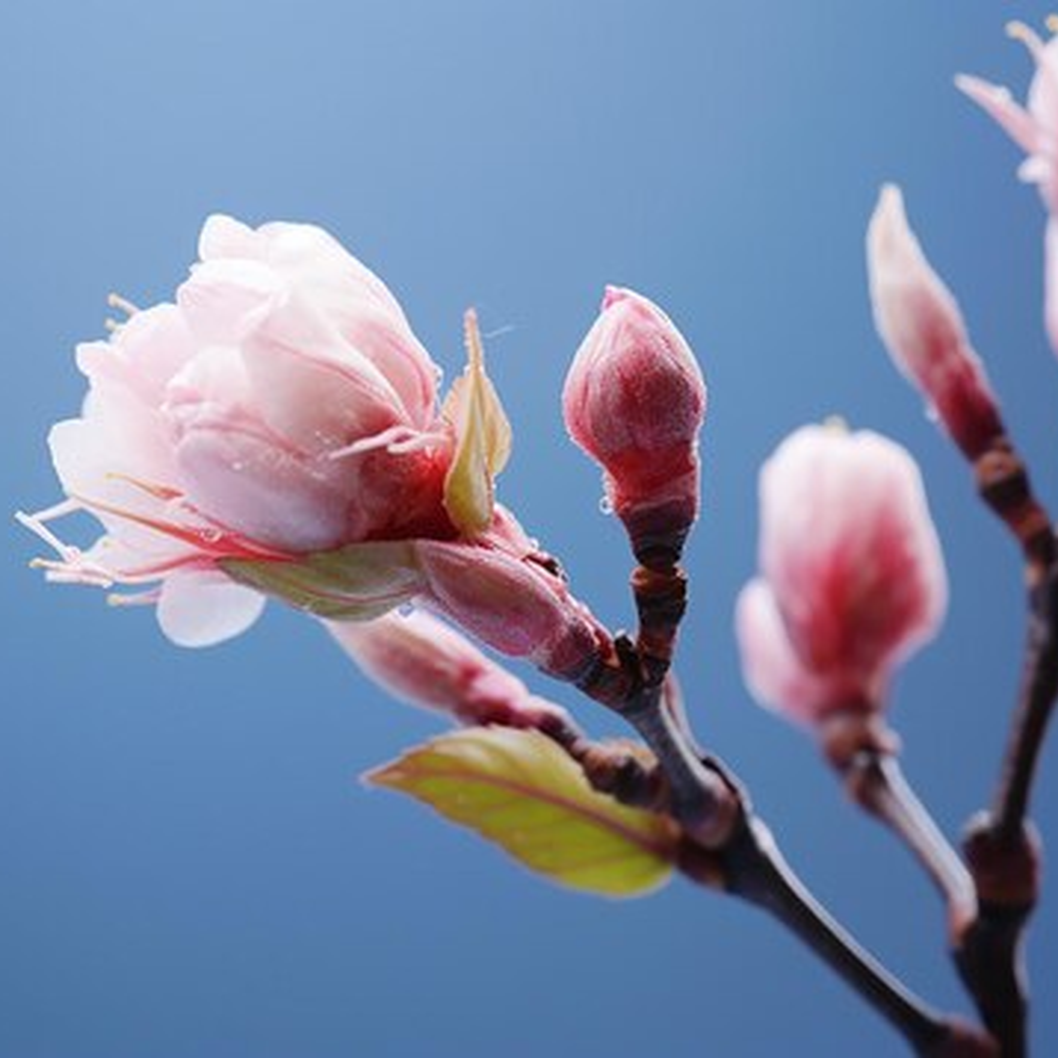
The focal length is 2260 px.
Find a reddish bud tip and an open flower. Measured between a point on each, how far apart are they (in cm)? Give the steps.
Reddish bud tip: pixel (837, 574), depth ≈ 15.9 cm
Open flower: pixel (270, 441), depth ≈ 15.7 cm
Offset across the image ≈ 4.1 cm
Depth offset = 15.9 − 15.7 = 0.2 cm
Straight-line distance = √(offset across the image² + depth offset²) = √(4.1² + 0.2²) = 4.1 cm
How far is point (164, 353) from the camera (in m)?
0.165
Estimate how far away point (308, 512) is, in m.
0.158
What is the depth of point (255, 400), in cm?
15.8
